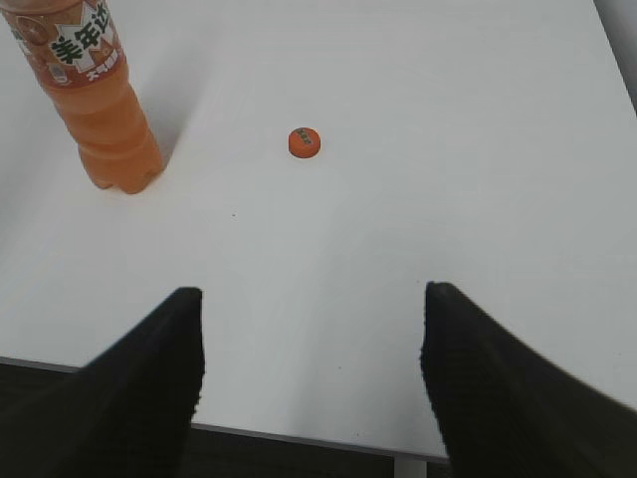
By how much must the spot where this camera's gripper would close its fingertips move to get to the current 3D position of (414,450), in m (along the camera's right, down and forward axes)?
(0.061, 0.121, 0.192)

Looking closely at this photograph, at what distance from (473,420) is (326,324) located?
0.274 meters

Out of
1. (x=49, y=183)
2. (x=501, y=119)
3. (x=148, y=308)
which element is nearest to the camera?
(x=148, y=308)

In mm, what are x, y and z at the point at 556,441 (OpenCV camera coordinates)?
(30, 28, 62)

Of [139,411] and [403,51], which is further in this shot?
[403,51]

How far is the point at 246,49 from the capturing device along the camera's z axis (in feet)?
1.794

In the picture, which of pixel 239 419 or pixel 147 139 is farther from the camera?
pixel 147 139

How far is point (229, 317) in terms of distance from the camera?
0.360 metres

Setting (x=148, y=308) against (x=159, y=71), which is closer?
(x=148, y=308)

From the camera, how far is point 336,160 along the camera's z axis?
0.456 metres

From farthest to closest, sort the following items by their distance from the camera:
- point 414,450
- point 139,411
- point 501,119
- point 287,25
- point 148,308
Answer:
point 287,25 → point 501,119 → point 148,308 → point 414,450 → point 139,411

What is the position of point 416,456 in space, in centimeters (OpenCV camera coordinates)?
(6.1, 15.1, 31.6)

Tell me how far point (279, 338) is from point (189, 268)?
9.2 centimetres

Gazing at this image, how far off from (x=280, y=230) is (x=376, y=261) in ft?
0.275

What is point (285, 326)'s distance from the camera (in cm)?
35.8

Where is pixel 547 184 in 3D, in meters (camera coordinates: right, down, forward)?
(0.207, -0.033, 0.448)

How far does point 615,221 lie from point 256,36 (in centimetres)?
41.5

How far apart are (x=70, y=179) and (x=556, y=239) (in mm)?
419

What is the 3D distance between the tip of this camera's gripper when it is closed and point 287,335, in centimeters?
24.0

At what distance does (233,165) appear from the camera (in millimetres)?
446

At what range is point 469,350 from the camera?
0.299 feet

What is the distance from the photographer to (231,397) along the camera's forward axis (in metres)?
0.326

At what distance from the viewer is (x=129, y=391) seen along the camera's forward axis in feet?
0.251

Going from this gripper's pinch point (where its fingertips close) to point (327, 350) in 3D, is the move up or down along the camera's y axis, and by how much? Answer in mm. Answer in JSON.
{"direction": "down", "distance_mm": 66}

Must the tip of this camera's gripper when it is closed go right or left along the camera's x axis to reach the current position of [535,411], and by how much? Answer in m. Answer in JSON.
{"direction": "right", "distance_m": 0.031}

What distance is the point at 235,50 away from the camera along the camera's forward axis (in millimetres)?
545

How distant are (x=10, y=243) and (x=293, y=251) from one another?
0.222 m
